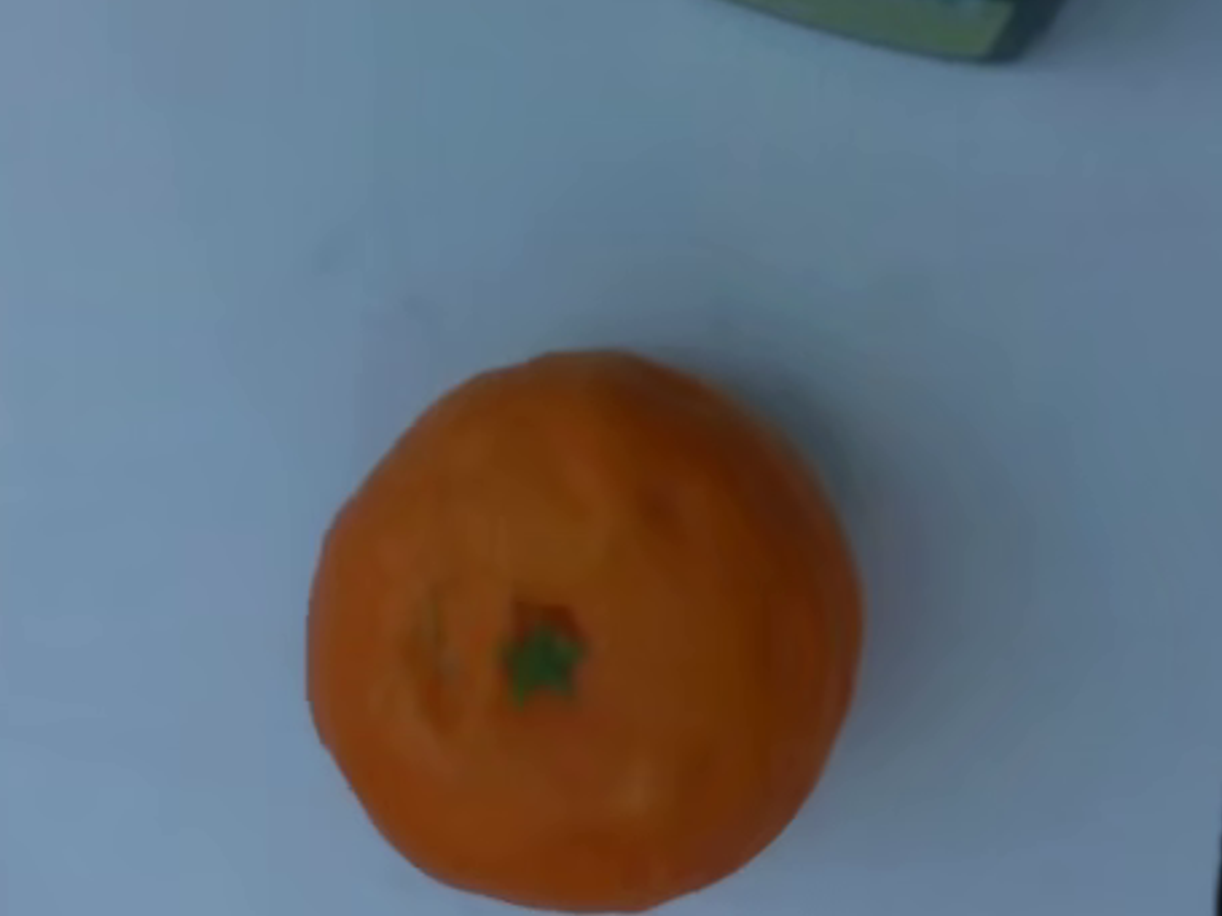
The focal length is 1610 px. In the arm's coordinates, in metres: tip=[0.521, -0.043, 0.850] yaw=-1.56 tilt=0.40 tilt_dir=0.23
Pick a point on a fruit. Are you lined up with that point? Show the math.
Fruit: pixel (586, 621)
Going straight down, the gripper lands at: (612, 683)
Gap right in the picture ≈ -0.003 m
Gap up in the picture ≈ 0.007 m
Picture right, in the arm's axes = (cos(yaw), sin(yaw)) = (cos(-1.56), sin(-1.56)) = (0.011, -1.000)
Picture up, in the arm's axes = (-sin(yaw), cos(yaw)) = (1.000, 0.011)
Move = gap right × picture right + gap up × picture up = -0.003 × (0.011, -1.000) + 0.007 × (1.000, 0.011) = (0.007, 0.003) m
New position = tip + move = (0.521, -0.043) + (0.007, 0.003) = (0.528, -0.040) m
Distance to move = √(0.007² + 0.003²) = 0.008 m
Lined up (within 0.02 m)? 0.008 < 0.02, so yes
